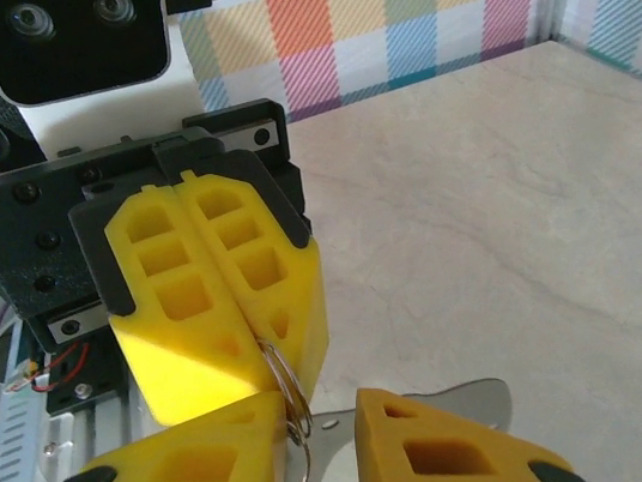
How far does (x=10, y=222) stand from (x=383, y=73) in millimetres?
724

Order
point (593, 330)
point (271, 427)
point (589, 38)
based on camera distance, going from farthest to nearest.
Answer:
1. point (589, 38)
2. point (593, 330)
3. point (271, 427)

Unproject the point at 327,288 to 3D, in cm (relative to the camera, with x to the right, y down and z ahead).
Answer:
(0.6, 4.6, 46.1)

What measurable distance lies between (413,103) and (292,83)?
188 millimetres

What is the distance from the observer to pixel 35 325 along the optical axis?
14.4 cm

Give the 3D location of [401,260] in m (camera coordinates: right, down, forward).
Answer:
(0.081, 0.020, 0.472)

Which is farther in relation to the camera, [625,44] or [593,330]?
[625,44]

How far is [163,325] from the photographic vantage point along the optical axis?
0.096m

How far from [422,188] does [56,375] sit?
0.419m

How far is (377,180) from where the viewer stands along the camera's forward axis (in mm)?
569

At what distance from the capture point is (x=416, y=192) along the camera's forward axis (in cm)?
54.4

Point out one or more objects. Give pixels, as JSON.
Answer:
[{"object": "thin metal keyring", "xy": [284, 372]}]

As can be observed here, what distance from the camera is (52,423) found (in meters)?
0.396

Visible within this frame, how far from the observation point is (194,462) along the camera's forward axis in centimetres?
7.3

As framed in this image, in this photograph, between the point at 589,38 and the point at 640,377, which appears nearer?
the point at 640,377

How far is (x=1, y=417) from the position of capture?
1.337ft

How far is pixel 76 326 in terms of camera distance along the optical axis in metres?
0.154

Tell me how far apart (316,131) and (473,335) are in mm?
384
